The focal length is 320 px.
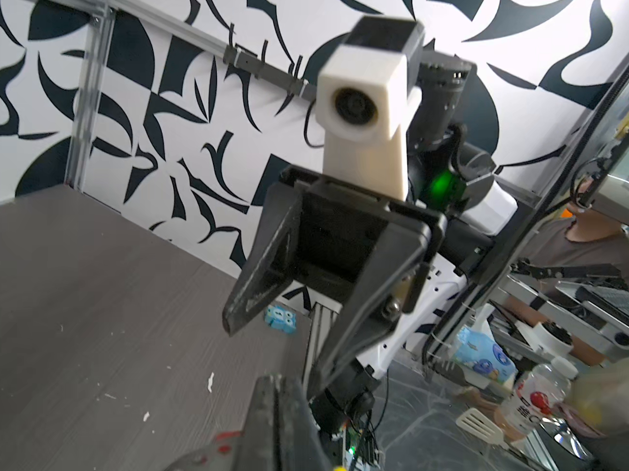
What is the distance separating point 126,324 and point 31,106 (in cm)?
49.5

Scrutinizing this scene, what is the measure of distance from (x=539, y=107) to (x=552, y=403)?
0.560m

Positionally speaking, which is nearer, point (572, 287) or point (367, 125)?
point (367, 125)

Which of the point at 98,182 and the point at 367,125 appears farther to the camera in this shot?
the point at 98,182

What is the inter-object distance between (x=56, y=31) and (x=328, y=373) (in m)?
0.833

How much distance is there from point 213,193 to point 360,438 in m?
0.578

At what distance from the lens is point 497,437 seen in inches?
29.49

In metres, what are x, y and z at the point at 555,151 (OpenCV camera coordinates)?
(0.470, -0.160, 0.696)

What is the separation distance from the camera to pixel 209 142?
0.750m

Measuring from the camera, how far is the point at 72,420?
387 mm

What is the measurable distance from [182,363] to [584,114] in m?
0.853

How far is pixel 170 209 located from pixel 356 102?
2.615 ft

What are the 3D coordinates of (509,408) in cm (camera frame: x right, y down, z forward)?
(41.2, 34.7, 78.5)

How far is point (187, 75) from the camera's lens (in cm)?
69.9

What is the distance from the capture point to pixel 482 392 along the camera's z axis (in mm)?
836

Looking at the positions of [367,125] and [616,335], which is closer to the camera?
[367,125]

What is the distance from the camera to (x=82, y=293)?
0.535 metres

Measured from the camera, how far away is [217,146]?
751 millimetres

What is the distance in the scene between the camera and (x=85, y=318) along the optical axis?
1.645ft

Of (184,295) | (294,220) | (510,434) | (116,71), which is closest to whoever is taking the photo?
(294,220)

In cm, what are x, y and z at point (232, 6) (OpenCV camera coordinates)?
(-17.9, -46.0, 64.5)

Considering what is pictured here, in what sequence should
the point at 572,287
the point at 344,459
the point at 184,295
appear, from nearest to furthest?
the point at 344,459, the point at 572,287, the point at 184,295

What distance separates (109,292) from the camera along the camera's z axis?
22.34 inches
